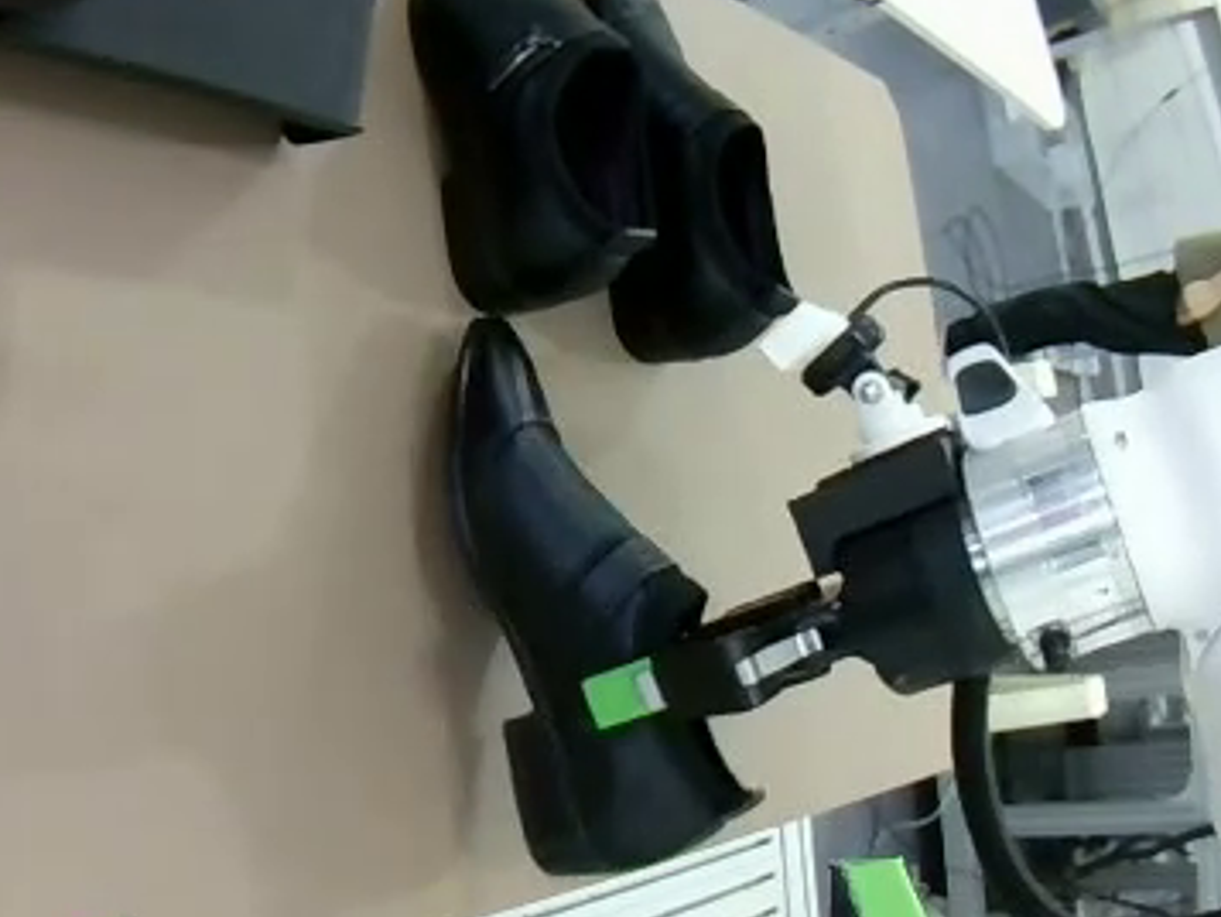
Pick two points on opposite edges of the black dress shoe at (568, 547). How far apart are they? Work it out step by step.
Actual size ≈ 26.2 cm
Edge pixels: (509, 327), (653, 859)
Size in pixels = √((653 - 509)² + (859 - 327)²) = 551 px
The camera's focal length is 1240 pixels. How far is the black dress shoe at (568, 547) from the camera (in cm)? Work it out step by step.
Distance = focal length × actual size / size in pixels = 1240 × 26.2 / 551 = 59.0 cm
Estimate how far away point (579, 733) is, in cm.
53.9
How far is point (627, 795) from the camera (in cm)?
52.9
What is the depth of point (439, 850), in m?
0.585
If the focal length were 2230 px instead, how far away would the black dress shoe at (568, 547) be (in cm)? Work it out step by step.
Distance = focal length × actual size / size in pixels = 2230 × 26.2 / 551 = 106.0 cm
